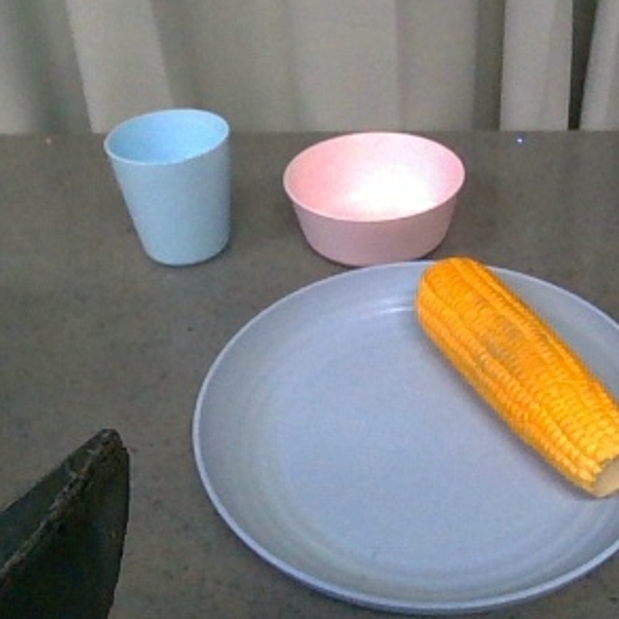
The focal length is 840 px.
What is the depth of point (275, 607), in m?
0.346
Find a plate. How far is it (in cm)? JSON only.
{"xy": [353, 461], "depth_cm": 40.6}
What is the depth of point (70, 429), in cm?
43.4
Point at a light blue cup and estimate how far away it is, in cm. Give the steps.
Location: (195, 208)
Edge pixels: (166, 110), (166, 265)
Apparent span = 265 - 110 = 155 px
Actual span: about 10.5 cm
Depth = focal length * actual span / apparent span = 840 * 10.5 / 155 = 56.9 cm
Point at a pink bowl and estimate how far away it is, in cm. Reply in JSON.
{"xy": [372, 193], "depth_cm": 61.8}
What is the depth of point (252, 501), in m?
0.378
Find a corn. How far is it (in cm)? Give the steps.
Location: (499, 345)
Edge pixels: (494, 409), (563, 341)
Apparent span = sqrt((563 - 494)^2 + (409 - 341)^2) = 97 px
Actual span: about 4.6 cm
Depth = focal length * actual span / apparent span = 840 * 4.6 / 97 = 39.8 cm
